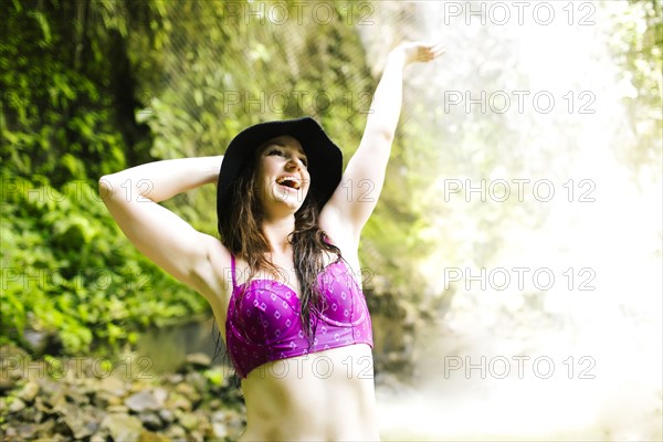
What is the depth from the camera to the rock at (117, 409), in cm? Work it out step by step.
Edges: (106, 409), (128, 409)
Physical size parallel to the image plane ≈ 8.8 cm
Apparent size = 128 - 106 = 22 px
Focal length ≈ 660 px
Distance = focal length × physical size / apparent size = 660 × 8.8 / 22 = 264.0 cm
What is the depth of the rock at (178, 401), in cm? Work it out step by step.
Edges: (166, 400), (192, 405)
Physical size parallel to the image plane ≈ 12.1 cm
Apparent size = √((192 - 166)² + (405 - 400)²) = 26 px
Distance = focal length × physical size / apparent size = 660 × 12.1 / 26 = 307.2 cm
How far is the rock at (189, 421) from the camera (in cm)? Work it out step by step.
Edges: (178, 421), (199, 421)
Physical size parallel to the image plane ≈ 9.3 cm
Apparent size = 199 - 178 = 21 px
Distance = focal length × physical size / apparent size = 660 × 9.3 / 21 = 292.3 cm
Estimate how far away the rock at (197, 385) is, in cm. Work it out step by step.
Edges: (188, 373), (205, 394)
Physical size parallel to the image plane ≈ 13.3 cm
Apparent size = √((205 - 188)² + (394 - 373)²) = 27 px
Distance = focal length × physical size / apparent size = 660 × 13.3 / 27 = 325.1 cm
